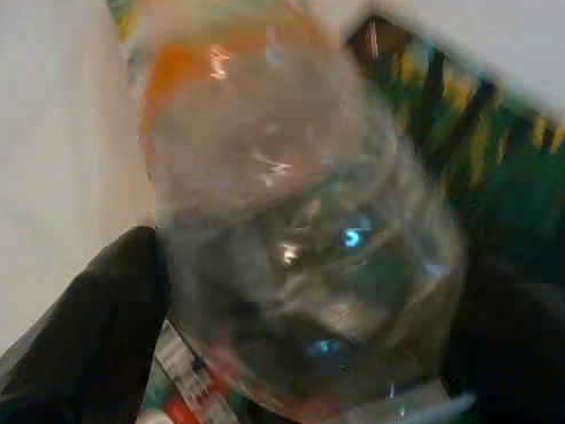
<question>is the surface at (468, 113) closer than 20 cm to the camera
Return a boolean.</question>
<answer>True</answer>
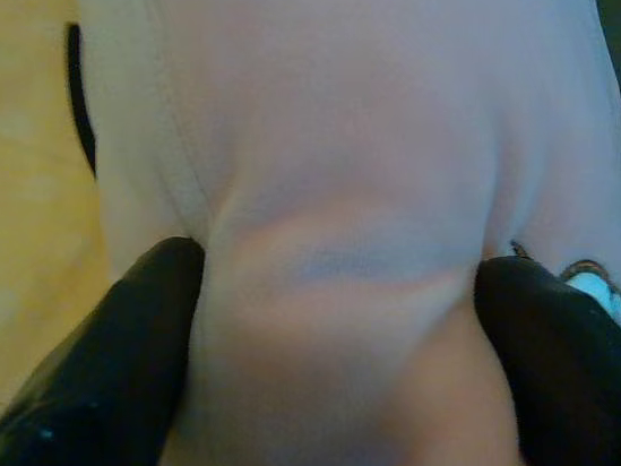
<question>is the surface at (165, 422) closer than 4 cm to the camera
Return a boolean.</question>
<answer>False</answer>
